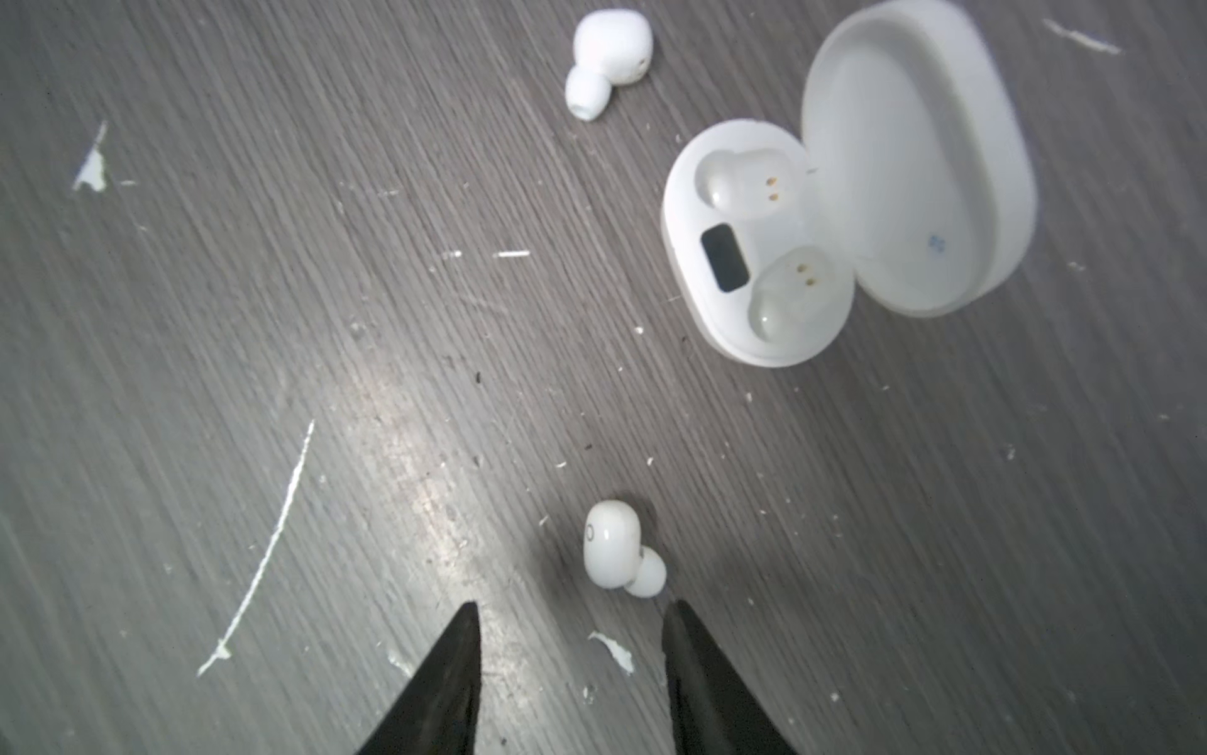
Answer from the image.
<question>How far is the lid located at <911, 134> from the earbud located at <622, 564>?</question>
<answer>11.2 cm</answer>
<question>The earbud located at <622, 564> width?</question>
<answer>1.7 cm</answer>
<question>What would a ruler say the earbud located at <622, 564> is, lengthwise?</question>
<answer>2.9 cm</answer>
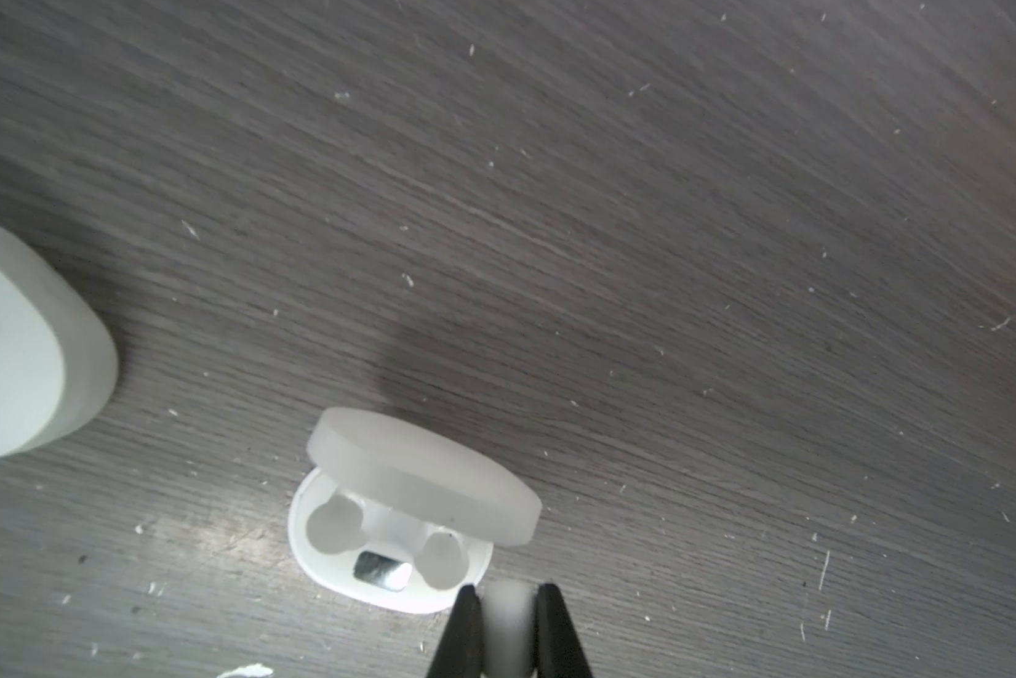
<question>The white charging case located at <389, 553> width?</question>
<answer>5.8 cm</answer>
